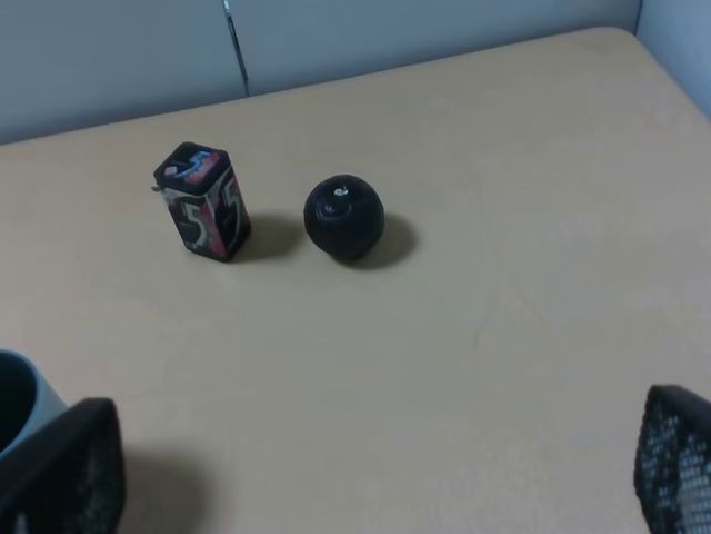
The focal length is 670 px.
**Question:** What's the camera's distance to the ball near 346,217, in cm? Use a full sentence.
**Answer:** The range from the camera to the ball near 346,217 is 46.6 centimeters.

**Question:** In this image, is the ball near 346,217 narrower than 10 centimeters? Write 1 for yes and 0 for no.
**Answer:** 1

